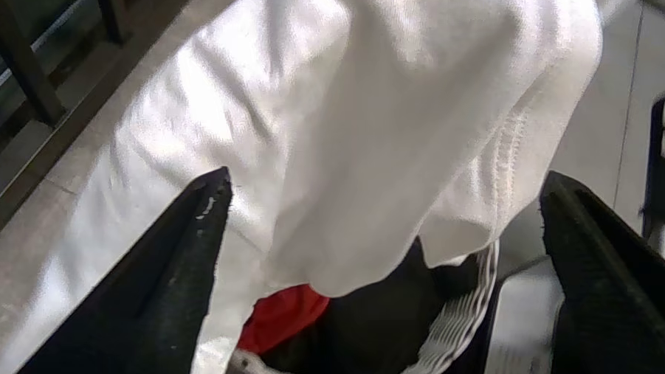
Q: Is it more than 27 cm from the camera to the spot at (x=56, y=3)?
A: Yes
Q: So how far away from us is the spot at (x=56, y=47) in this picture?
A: I'd say 56.0 cm.
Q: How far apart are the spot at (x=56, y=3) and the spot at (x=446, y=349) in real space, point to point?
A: Estimated: 60.0 cm.
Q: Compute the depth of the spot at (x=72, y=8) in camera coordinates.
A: It's roughly 58.0 cm from the lens.
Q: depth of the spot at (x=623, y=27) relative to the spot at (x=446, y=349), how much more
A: I'd say 78.7 cm.
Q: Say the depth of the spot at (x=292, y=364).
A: Maybe 52.0 cm.
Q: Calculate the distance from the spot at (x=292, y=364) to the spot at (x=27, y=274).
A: Looks like 29.5 cm.
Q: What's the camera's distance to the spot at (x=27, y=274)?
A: Maybe 50.3 cm.
